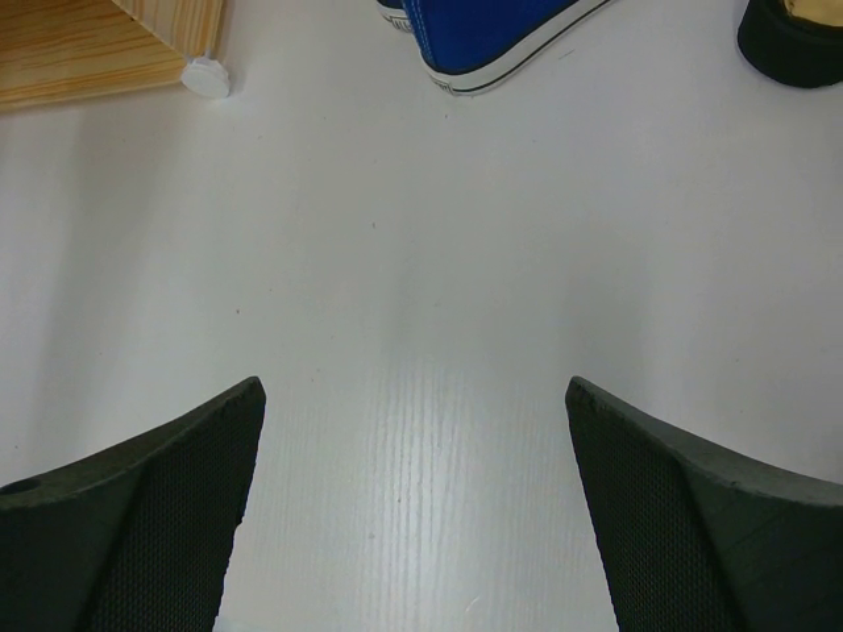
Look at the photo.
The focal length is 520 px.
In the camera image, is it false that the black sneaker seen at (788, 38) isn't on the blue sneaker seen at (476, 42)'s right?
Yes
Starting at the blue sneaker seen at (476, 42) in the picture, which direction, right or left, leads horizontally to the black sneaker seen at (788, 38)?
Right
